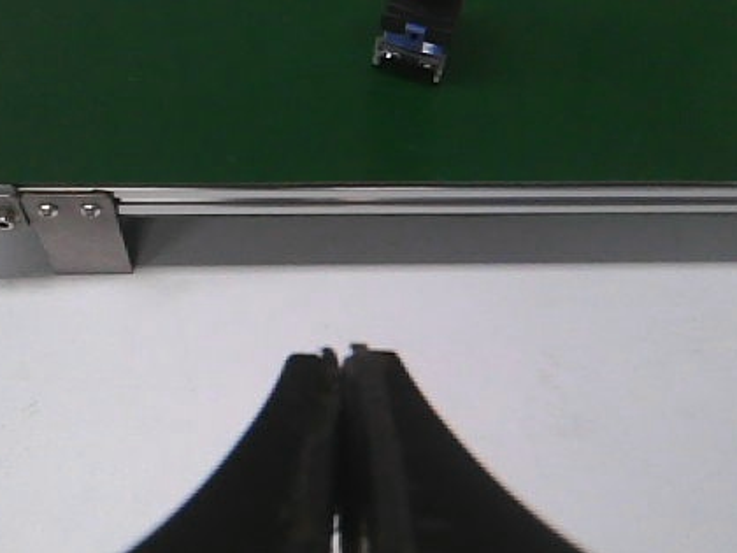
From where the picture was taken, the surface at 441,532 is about 76 mm away.
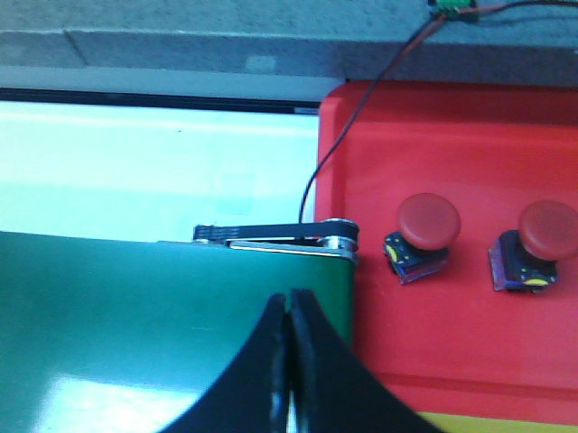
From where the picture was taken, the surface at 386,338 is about 309 mm away.
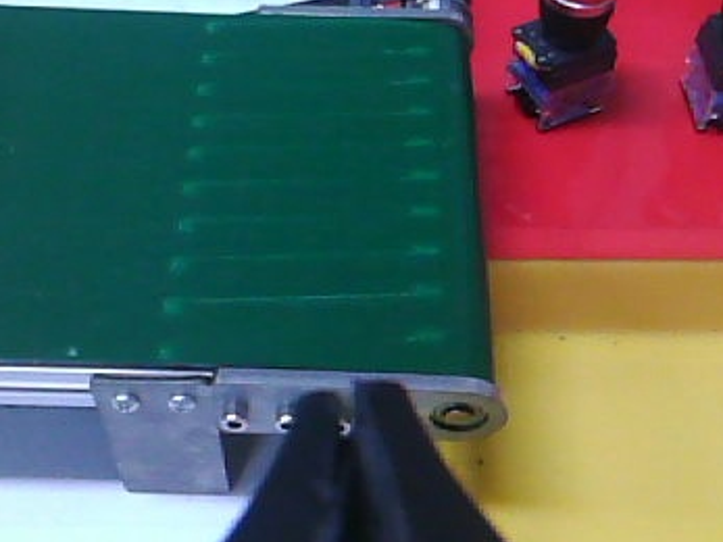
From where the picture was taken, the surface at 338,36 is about 360 mm away.
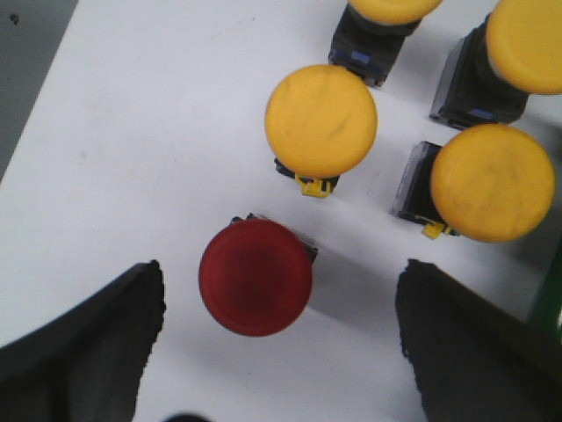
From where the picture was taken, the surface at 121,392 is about 93 mm away.
